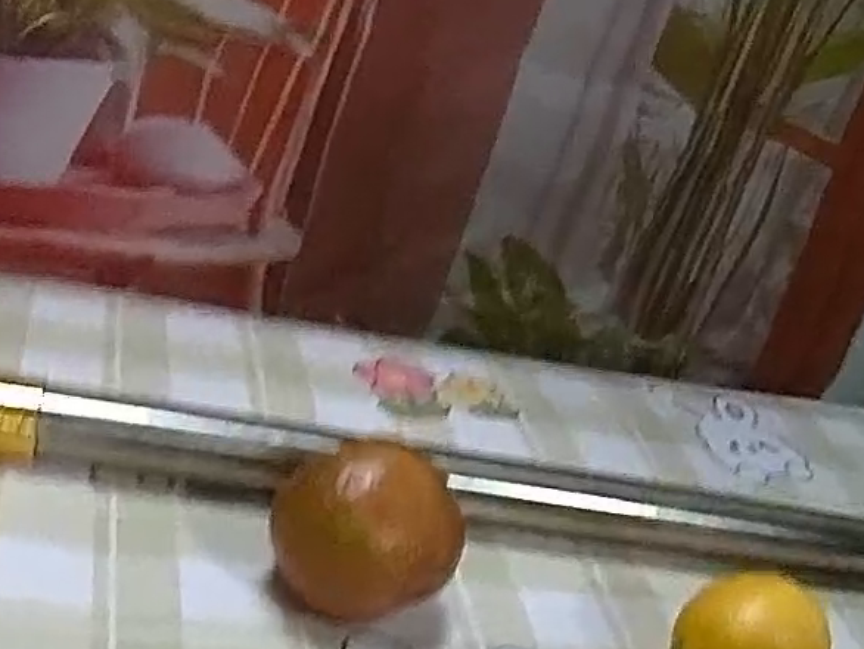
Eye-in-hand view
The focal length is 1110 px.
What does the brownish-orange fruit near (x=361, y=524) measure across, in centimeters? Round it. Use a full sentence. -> A gripper closing on the brownish-orange fruit near (x=361, y=524) needs an opening of about 6 cm.
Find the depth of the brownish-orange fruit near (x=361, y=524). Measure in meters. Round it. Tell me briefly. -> The depth of the brownish-orange fruit near (x=361, y=524) is 0.36 m.
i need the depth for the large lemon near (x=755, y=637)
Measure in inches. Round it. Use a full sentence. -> Relative to the camera, the large lemon near (x=755, y=637) sits at a depth of 15 in.
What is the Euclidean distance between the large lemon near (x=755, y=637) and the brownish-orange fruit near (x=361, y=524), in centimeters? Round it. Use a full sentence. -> The real-world distance between the large lemon near (x=755, y=637) and the brownish-orange fruit near (x=361, y=524) is approximately 15 cm.
